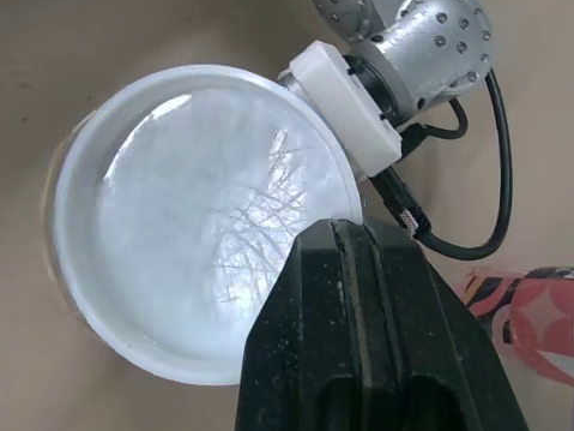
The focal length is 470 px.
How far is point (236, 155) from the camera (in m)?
0.109
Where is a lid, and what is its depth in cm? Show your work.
Pixel: (193, 180)
Opposite edges: (98, 333), (286, 91)
Apparent size = √((286 − 98)² + (333 − 91)²) = 306 px
Physical size ≈ 6.6 cm
Distance = focal length × physical size / apparent size = 470 × 6.6 / 306 = 10.1 cm
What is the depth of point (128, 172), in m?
0.106
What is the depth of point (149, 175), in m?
0.107
